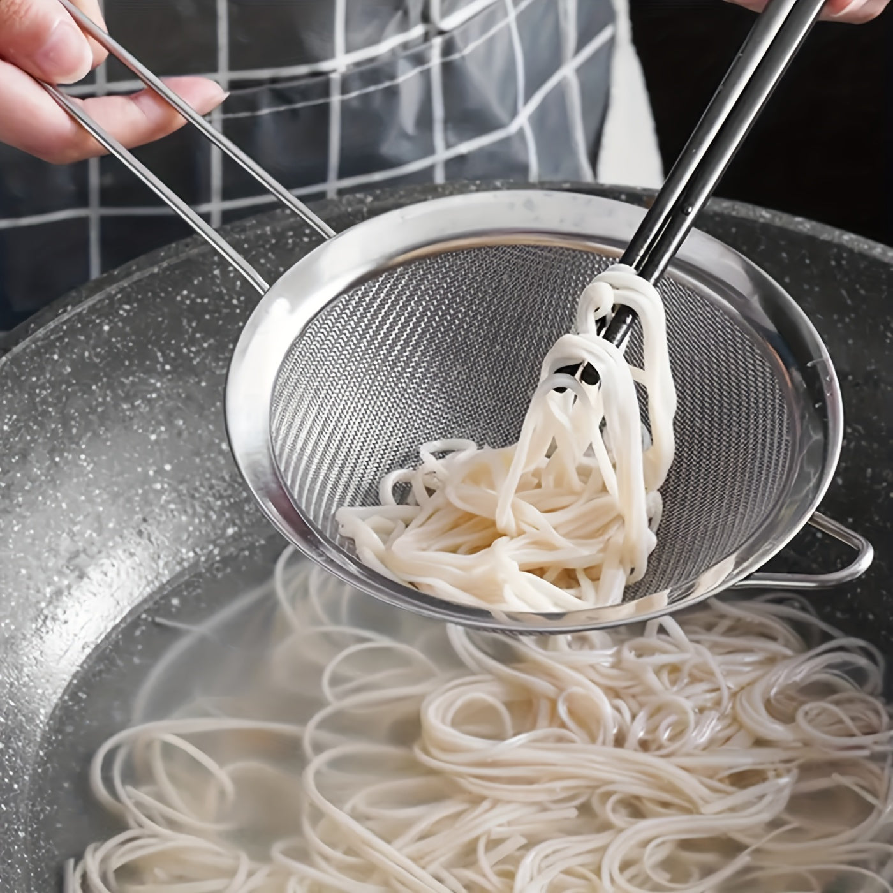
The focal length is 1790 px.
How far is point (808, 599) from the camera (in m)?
0.586
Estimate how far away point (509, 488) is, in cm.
51.5
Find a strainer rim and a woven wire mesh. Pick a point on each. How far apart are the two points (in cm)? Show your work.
Strainer rim: at (462, 230), depth ≈ 53.0 cm
Woven wire mesh: at (488, 384), depth ≈ 56.5 cm
Gap across the image ≈ 4.5 cm
Depth gap = 56.5 - 53.0 = 3.5 cm
Distance = √(gap across the image² + depth gap²) = √(4.5² + 3.5²) = 5.7 cm
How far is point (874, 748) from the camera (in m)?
0.541
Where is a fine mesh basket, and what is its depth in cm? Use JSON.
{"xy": [477, 379], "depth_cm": 56.6}
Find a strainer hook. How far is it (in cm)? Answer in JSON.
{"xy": [819, 578], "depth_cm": 47.9}
